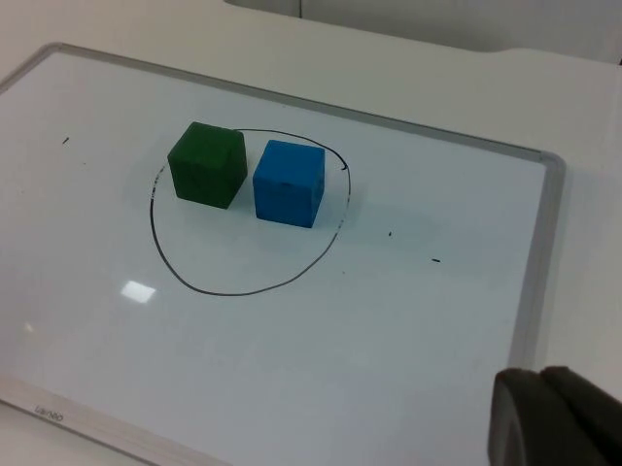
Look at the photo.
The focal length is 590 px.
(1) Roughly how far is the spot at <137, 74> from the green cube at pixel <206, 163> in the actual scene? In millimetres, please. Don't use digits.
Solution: Two hundred thirty-five millimetres
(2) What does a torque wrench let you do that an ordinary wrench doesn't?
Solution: It lets you tighten a bolt to a chosen torque.
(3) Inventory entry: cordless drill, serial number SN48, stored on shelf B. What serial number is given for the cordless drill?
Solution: SN48
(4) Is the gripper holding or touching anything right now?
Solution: No, the dark gripper part at the lower right isn't holding or touching anything that can be seen.
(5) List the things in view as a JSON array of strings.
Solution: ["green cube", "blue cube", "whiteboard", "black drawn loop", "dark gripper part"]
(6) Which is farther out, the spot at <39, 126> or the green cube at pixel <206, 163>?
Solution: The spot at <39, 126>
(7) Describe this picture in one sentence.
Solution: Two coloured cubes, one green and one blue, sit on a whiteboard by a hand-drawn black loop, with part of a dark gripper at the lower right.
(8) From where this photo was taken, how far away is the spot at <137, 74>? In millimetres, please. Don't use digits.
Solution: Six hundred fifty-two millimetres
